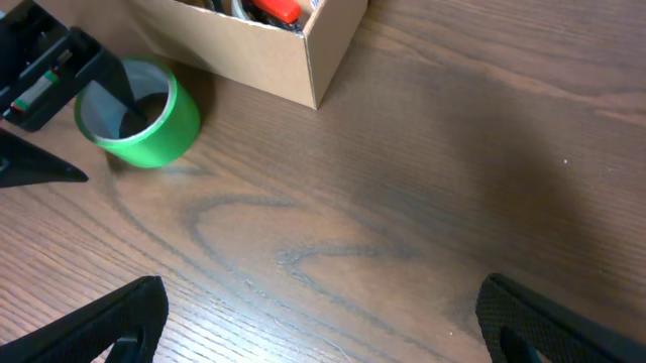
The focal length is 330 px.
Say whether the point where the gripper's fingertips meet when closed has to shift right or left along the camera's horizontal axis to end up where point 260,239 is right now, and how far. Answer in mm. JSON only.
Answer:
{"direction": "left", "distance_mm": 50}

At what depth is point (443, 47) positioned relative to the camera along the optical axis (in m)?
0.328

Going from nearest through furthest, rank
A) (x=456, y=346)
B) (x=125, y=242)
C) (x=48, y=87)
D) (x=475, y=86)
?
(x=48, y=87) < (x=456, y=346) < (x=125, y=242) < (x=475, y=86)

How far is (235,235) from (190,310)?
0.069 metres

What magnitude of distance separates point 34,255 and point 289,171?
9.31 inches

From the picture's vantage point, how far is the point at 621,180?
276 mm

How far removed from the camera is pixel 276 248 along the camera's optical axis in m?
0.276

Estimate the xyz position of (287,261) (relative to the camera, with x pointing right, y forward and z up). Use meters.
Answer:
(-0.027, 0.272, -0.068)

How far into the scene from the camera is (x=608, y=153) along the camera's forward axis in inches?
11.19

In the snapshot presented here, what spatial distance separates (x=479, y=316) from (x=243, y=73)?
28.0 cm

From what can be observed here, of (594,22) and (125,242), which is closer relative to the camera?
(125,242)

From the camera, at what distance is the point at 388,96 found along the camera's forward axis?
31.4 centimetres

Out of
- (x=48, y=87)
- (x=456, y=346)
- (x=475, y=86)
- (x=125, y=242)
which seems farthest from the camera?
(x=475, y=86)

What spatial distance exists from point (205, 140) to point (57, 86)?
0.119m

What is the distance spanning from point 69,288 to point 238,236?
15.1 centimetres

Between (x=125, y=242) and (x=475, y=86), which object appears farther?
(x=475, y=86)

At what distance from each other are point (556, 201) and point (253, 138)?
0.270m

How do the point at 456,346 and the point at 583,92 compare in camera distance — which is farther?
the point at 583,92

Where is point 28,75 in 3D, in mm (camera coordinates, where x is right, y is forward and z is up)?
(-168, 187, 61)

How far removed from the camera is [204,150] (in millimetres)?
308

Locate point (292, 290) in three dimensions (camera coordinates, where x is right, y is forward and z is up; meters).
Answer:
(-0.022, 0.265, -0.090)

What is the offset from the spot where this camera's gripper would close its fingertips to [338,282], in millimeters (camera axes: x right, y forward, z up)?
(15, 170, -48)

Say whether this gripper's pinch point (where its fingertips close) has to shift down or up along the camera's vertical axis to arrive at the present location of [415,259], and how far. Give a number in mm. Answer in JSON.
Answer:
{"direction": "down", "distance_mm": 30}

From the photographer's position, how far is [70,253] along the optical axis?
28.5 cm

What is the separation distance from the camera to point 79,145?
31.8 centimetres

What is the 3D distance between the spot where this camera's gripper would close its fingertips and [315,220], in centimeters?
18.6

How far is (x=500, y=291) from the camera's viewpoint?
84mm
